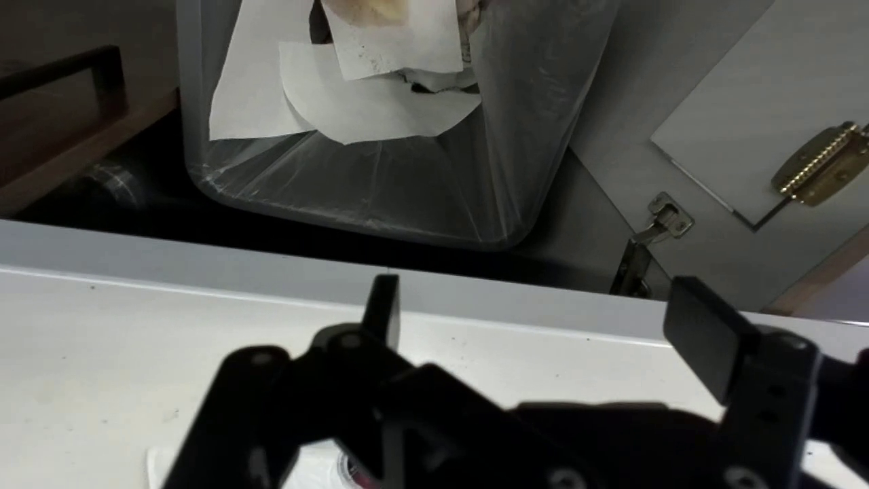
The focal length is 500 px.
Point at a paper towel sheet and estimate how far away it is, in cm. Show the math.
Pixel: (369, 109)
Edges: (282, 75), (445, 131)
Apparent size = √((445 − 282)² + (131 − 75)²) = 172 px
True size ≈ 21.7 cm
Depth = focal length × true size / apparent size = 500 × 21.7 / 172 = 63.1 cm
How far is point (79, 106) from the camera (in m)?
0.41
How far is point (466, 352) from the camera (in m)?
0.26
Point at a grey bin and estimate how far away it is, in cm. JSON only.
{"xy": [448, 191], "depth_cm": 61.2}
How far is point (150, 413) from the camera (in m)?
0.27
